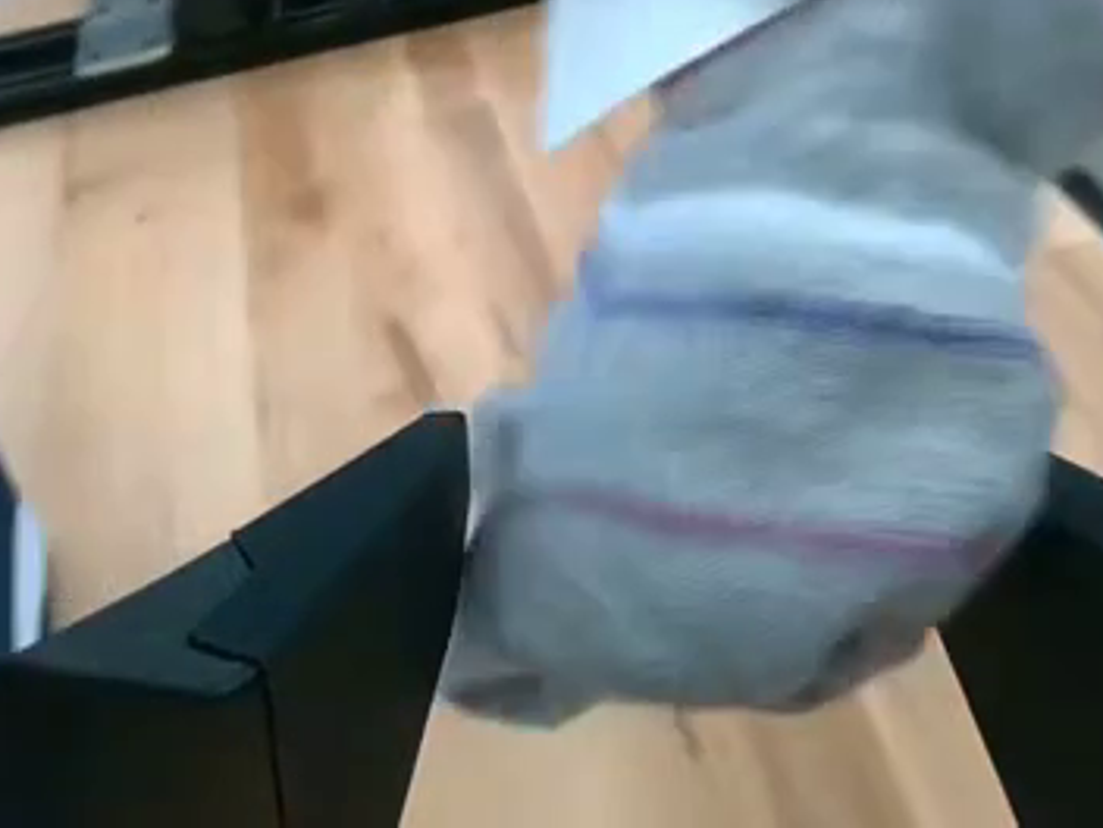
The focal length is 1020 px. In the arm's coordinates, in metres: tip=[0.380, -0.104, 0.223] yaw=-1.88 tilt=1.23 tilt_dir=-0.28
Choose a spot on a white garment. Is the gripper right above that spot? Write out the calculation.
White garment: pixel (763, 456)
Spot straight below the gripper: (700, 450)
Offset right in the picture ~ 0.004 m
Offset up in the picture ~ -0.021 m
Picture right, in the arm's axes = (cos(yaw), sin(yaw)) = (cos(-1.88), sin(-1.88)) = (-0.304, -0.953)
Picture up, in the arm's axes = (-sin(yaw), cos(yaw)) = (0.953, -0.304)
Move = offset right * picture right + offset up * picture up = 0.004 * (-0.304, -0.953) + (-0.021) * (0.953, -0.304) = (-0.021, 0.003) m
New position = tip + move = (0.380, -0.104) + (-0.021, 0.003) = (0.359, -0.101) m
Length of the move = sqrt((-0.021)**2 + 0.003**2) = 0.021 m
Lined up (within 0.02 m)? 0.021 >= 0.02, so no
